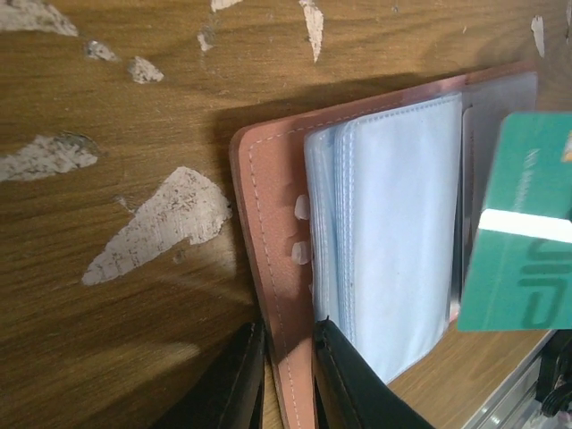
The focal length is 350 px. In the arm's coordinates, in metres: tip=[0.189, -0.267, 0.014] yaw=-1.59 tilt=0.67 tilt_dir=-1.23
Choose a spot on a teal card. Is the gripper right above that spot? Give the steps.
Teal card: at (519, 276)
Spot straight below the gripper: (284, 341)
Error right in the picture ≈ 0.091 m
Error up in the picture ≈ 0.004 m
Picture right, in the arm's axes = (cos(yaw), sin(yaw)) = (cos(-1.59), sin(-1.59)) = (-0.019, -1.000)
Picture up, in the arm's axes = (-sin(yaw), cos(yaw)) = (1.000, -0.019)
Move = error right × picture right + error up × picture up = 0.091 × (-0.019, -1.000) + 0.004 × (1.000, -0.019) = (0.002, -0.091) m
New position = tip + move = (0.189, -0.267) + (0.002, -0.091) = (0.191, -0.358) m
Distance to move = √(0.002² + (-0.091)²) = 0.091 m
Lined up (within 0.02 m)? 0.091 ≥ 0.02, so no
